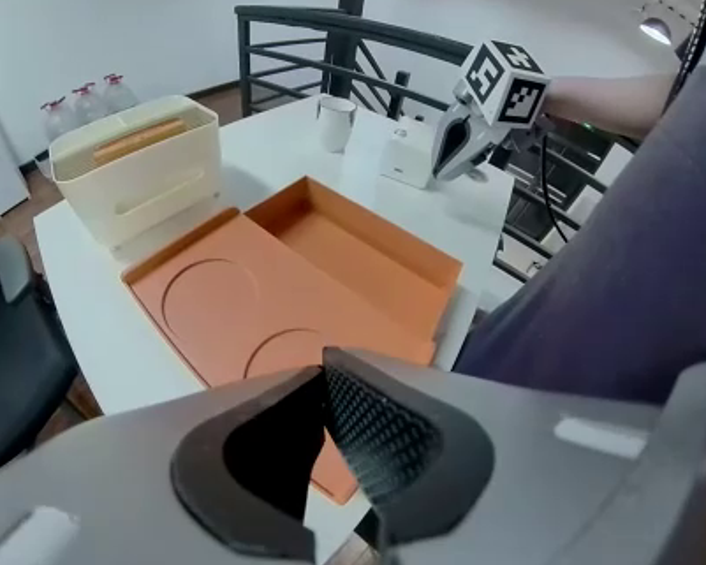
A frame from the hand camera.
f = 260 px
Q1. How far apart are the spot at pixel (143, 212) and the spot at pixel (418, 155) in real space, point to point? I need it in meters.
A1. 0.43 meters

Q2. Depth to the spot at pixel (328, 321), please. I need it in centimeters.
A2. 22 centimeters

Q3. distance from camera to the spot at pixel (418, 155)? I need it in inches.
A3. 16 inches

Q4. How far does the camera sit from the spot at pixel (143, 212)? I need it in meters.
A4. 0.25 meters

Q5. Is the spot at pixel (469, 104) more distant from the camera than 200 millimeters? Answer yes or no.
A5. yes

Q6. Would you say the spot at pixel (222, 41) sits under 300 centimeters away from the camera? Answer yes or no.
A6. yes

